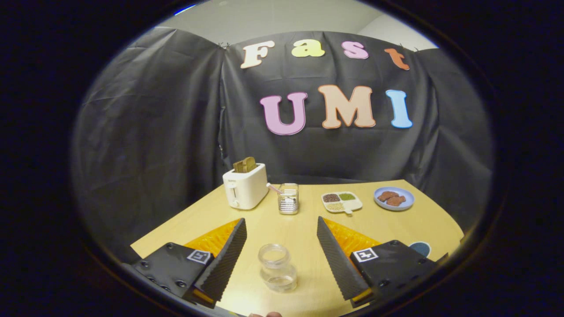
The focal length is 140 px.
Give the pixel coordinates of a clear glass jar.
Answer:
[279, 274]

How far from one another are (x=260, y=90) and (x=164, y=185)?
2.697ft

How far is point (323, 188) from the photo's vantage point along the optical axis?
0.660 m

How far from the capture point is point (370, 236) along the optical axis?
0.328 metres

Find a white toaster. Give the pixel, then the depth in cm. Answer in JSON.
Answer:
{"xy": [245, 190], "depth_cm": 48.3}

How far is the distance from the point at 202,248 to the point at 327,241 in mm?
104

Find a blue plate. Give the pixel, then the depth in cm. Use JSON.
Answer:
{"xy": [394, 198], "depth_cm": 48.4}

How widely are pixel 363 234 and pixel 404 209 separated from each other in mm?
245

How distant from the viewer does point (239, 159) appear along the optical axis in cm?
88.5

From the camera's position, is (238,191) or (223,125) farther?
(223,125)

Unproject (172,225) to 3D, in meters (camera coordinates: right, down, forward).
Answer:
(-0.416, 0.258, 0.353)

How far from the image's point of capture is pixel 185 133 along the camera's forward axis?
2.063 feet

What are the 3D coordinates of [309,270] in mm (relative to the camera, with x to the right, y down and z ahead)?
(54, 284, 243)

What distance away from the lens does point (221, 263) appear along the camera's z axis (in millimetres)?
64

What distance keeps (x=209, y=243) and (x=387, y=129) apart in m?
1.002

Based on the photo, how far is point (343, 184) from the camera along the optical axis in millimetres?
686

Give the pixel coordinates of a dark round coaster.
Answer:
[421, 248]

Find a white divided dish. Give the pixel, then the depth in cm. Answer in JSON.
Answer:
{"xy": [341, 201], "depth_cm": 52.0}

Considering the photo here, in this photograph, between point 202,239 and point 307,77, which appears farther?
point 307,77

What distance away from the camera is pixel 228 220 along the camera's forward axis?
17.21 inches

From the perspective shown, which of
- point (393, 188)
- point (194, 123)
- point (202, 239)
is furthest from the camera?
point (194, 123)

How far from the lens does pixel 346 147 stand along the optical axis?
2.612ft
